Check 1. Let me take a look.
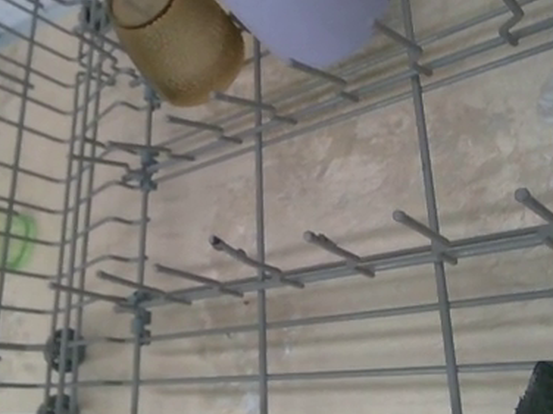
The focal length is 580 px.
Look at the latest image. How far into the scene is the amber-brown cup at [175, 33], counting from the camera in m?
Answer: Approximately 0.339 metres.
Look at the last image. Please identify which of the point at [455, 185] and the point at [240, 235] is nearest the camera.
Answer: The point at [455, 185].
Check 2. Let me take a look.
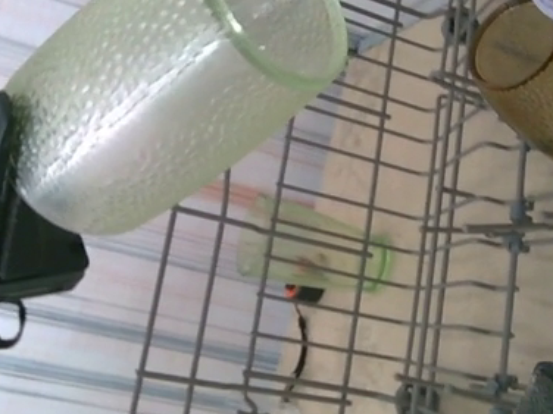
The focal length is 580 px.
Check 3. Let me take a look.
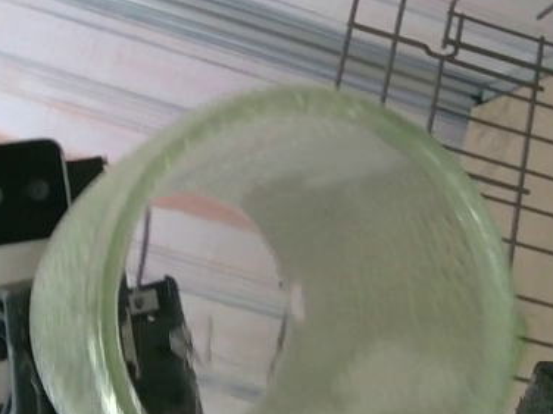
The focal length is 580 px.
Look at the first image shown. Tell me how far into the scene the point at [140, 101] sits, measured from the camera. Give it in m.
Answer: Approximately 0.520 metres.
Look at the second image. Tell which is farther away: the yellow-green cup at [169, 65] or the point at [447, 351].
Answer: The point at [447, 351].
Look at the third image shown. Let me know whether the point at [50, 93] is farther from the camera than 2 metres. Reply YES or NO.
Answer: NO.
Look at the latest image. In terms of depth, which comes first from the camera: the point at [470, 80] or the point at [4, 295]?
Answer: The point at [4, 295].
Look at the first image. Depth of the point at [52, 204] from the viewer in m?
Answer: Approximately 0.575 metres.
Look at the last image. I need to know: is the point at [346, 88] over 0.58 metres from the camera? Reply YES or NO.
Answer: YES.
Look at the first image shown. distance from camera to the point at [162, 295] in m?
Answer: Approximately 0.385 metres.
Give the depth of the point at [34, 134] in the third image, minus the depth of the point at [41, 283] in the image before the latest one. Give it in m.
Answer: 0.504 metres.
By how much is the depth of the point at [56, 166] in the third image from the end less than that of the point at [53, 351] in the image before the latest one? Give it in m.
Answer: 0.172 metres.
